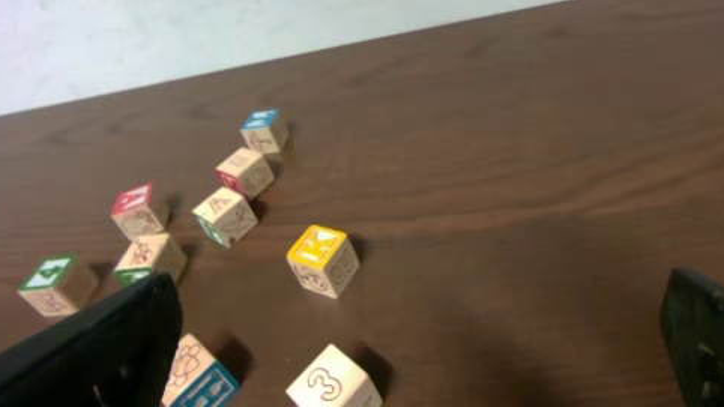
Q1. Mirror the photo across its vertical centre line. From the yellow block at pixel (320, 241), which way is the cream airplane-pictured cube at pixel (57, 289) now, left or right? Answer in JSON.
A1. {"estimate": "right"}

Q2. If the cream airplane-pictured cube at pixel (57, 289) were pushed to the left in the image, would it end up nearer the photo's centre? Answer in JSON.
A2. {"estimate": "no"}

